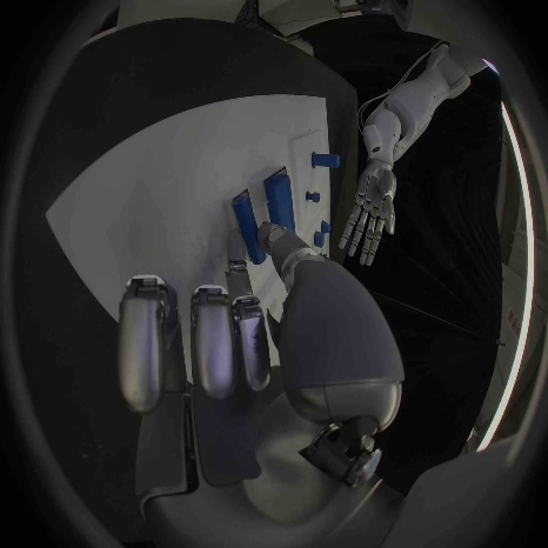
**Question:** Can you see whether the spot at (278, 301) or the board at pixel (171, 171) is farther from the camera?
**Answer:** spot at (278, 301)

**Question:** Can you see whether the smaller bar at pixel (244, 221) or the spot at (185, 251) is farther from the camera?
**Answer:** smaller bar at pixel (244, 221)

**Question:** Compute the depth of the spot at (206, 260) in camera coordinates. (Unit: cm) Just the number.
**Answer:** 13.2

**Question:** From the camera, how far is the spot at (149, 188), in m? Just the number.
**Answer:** 0.081

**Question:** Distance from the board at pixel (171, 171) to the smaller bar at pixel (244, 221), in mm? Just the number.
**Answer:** 69

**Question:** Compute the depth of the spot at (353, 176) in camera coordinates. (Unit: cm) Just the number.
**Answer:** 51.3

